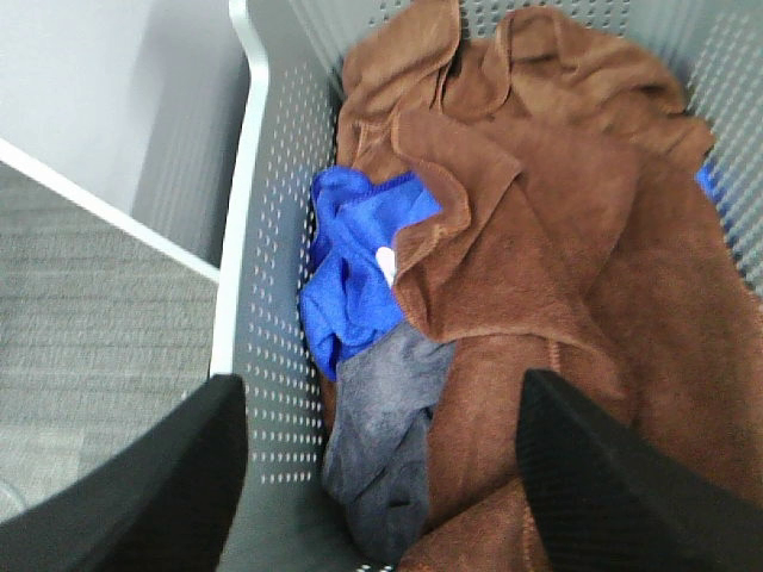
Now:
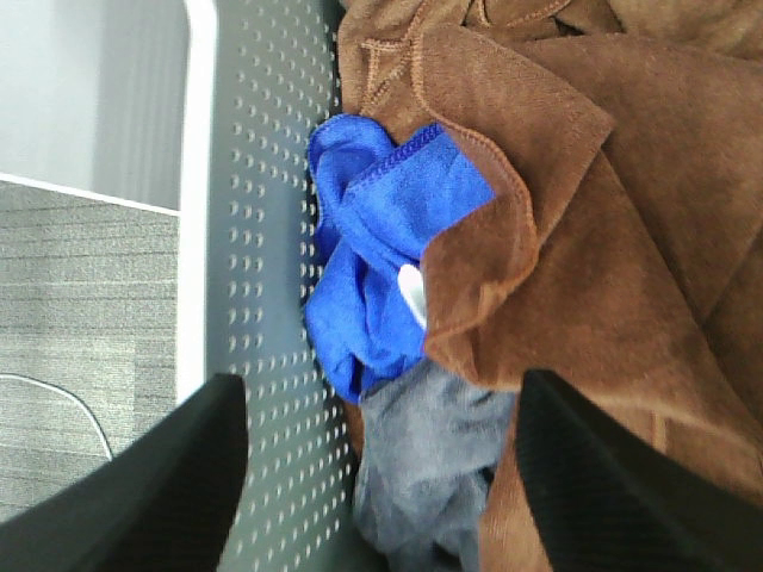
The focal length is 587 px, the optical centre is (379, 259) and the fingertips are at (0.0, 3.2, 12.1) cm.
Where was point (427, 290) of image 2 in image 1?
[398, 249]
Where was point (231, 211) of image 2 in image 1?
[260, 218]
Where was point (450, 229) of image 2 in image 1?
[414, 224]
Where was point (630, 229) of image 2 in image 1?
[532, 229]
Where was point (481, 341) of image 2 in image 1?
[432, 302]
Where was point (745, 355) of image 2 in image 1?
[612, 318]
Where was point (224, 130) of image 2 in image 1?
[263, 156]
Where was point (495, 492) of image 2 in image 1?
[438, 410]
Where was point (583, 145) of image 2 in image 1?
[503, 176]
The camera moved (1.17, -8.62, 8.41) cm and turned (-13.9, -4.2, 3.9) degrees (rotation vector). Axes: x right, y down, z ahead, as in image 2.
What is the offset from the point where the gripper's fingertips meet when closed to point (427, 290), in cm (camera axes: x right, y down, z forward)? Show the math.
Same point in image 1: (398, 249)
Lens distortion: small
Without the rotation = (398, 249) rotated by (13.9, 4.2, -3.9) degrees = (437, 100)
Parallax in y = 100 - 290 = -190 px
Pixels from centre = 100 - 259 = -159 px
Depth = (focal length · move down - pixels from centre · move ahead) / parallax = (587 · (-8.62) - (-159) · 8.41) / (-190) = (-5059.94 - (-1337.19)) / (-190) = -3722.75 / (-190) = 19.6 cm
Right of the camera = (x - centre x) · depth / focal length = (427 - 379) · 19.6 / 587 = 1.6 cm
Down from the camera = (y - centre y) · depth / focal length = (290 - 259) · 19.6 / 587 = 1.0 cm
From the fingertips = (right, down, depth) - fingertips = (1.6, 1.0, 19.6) - (0.0, 3.2, 12.1) = (1.6, -2.2, 7.5) cm
Between the fingers? no
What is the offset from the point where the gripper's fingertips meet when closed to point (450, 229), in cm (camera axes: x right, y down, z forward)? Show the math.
Same point in image 1: (414, 224)
Lens distortion: small
Without the rotation = (414, 224) rotated by (13.9, 4.2, -3.9) degrees = (453, 71)
Parallax in y = 71 - 229 = -158 px
Pixels from centre = 71 - 259 = -188 px
Depth = (focal length · move down - pixels from centre · move ahead) / parallax = (587 · (-8.62) - (-188) · 8.41) / (-158) = (-5059.94 - (-1581.08)) / (-158) = -3478.86 / (-158) = 22.0 cm
Right of the camera = (x - centre x) · depth / focal length = (450 - 379) · 22.0 / 587 = 2.7 cm
Down from the camera = (y - centre y) · depth / focal length = (229 - 259) · 22.0 / 587 = -1.1 cm
From the fingertips = (right, down, depth) - fingertips = (2.7, -1.1, 22.0) - (0.0, 3.2, 12.1) = (2.7, -4.3, 9.9) cm
Between the fingers? no
